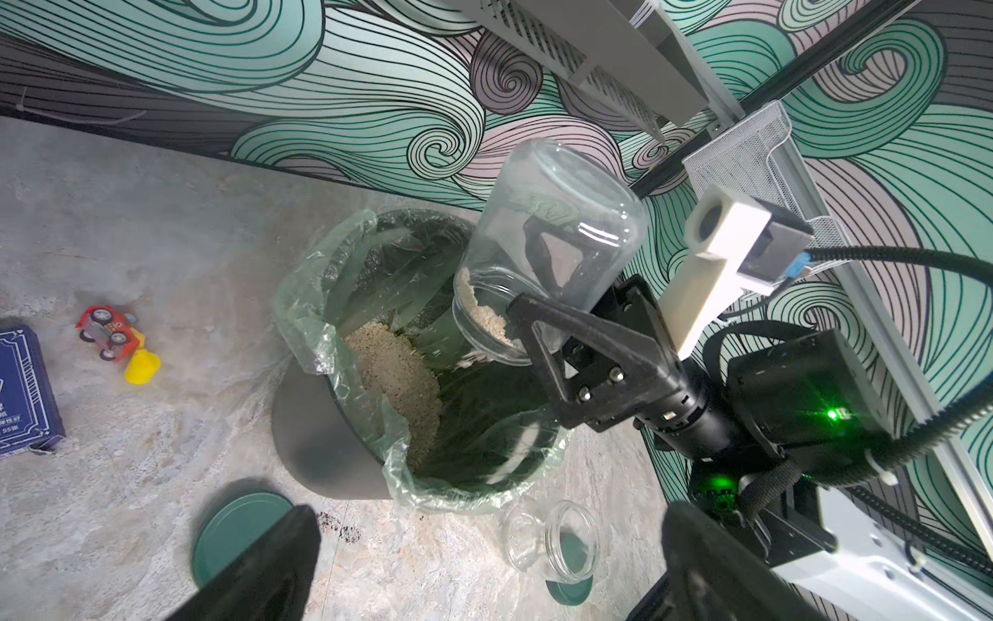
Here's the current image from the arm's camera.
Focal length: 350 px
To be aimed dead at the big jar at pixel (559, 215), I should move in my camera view up.
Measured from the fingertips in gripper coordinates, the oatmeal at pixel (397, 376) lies 107 millimeters left, 153 millimeters down and 270 millimeters forward.
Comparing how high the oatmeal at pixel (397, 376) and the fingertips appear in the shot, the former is higher.
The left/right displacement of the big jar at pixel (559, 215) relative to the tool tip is 32 millimeters right.
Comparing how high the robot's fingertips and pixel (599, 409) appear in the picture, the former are lower.
